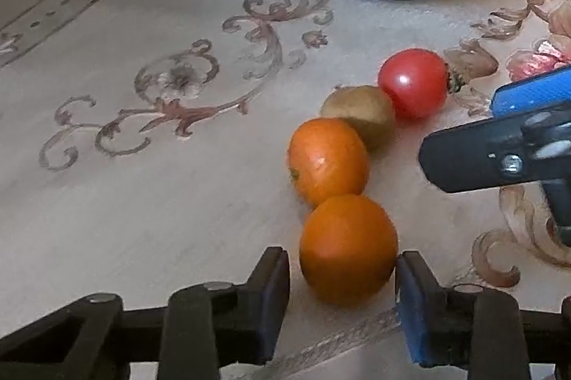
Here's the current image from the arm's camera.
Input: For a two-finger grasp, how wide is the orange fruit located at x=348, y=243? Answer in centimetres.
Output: Roughly 3.0 centimetres.
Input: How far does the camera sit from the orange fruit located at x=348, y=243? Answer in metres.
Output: 0.148 metres, roughly.
